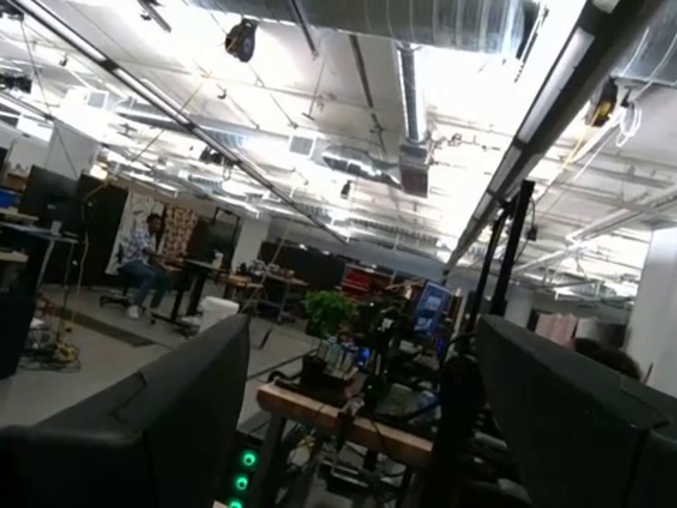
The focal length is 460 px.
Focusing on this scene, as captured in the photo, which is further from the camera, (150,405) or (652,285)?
(652,285)

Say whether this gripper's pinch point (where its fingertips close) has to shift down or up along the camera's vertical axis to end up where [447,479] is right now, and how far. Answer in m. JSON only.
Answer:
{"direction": "down", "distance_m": 0.303}

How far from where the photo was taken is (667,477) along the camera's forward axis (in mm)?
55

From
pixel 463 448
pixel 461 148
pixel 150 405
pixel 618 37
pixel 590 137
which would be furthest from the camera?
pixel 461 148

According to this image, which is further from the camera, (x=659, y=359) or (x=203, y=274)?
(x=203, y=274)

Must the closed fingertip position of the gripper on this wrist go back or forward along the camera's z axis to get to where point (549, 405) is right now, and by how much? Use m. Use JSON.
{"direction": "back", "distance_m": 0.031}

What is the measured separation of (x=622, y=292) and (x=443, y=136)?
2783 mm

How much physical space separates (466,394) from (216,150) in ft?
17.191

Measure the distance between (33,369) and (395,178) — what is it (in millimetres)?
3972

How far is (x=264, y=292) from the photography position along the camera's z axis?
5.521m

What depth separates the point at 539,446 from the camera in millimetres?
81

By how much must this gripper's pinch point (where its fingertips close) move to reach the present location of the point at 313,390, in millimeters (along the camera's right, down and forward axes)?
(-113, 554, 1809)

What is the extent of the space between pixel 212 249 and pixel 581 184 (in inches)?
161.10

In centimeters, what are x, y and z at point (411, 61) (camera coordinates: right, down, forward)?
(47.9, -127.4, 303.4)

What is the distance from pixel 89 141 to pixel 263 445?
4.656 metres

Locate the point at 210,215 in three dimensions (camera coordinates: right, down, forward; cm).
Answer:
(-157.3, -47.7, 558.2)

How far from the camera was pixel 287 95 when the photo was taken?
14.786ft

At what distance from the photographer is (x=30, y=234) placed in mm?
3366

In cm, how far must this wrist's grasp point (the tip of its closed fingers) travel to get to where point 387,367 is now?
183.4

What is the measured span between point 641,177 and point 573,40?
120.83 inches

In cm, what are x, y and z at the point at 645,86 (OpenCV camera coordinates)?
(200.4, -109.3, 301.2)

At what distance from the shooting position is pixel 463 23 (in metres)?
2.187

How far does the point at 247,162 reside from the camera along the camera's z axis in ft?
18.083

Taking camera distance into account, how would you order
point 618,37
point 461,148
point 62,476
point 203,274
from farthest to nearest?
point 203,274 → point 461,148 → point 618,37 → point 62,476

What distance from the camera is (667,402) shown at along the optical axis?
6.6 centimetres

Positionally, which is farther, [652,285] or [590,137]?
[652,285]

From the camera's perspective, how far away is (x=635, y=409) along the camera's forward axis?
6.4 centimetres
